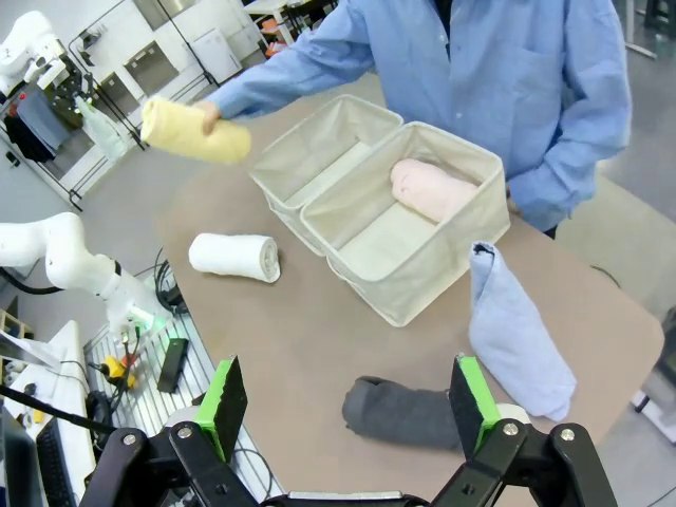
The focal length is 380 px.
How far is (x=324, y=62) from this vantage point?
0.643 meters

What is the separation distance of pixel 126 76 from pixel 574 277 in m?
4.341

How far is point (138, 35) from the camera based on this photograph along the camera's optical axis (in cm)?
315.5

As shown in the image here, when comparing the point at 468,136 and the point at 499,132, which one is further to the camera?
the point at 468,136

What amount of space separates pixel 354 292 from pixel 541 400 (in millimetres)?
366

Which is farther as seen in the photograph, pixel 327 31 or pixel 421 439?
pixel 327 31

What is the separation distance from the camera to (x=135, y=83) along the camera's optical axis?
3.434 metres

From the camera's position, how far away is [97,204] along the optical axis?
3.421 metres

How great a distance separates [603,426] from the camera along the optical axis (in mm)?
404

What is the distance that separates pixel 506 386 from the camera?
1.548 ft

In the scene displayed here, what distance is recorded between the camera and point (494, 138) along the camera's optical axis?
23.19 inches

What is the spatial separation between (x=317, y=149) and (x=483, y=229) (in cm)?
43.8

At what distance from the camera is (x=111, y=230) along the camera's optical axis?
2968 millimetres

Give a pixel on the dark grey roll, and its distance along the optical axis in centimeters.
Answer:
[400,414], 45.9 centimeters

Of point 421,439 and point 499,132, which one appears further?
point 499,132

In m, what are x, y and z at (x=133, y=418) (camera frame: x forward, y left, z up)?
(0.876, 0.557, -0.423)

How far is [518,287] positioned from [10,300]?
522.6cm

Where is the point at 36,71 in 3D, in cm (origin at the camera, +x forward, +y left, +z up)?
(62.6, 73.0, 46.1)
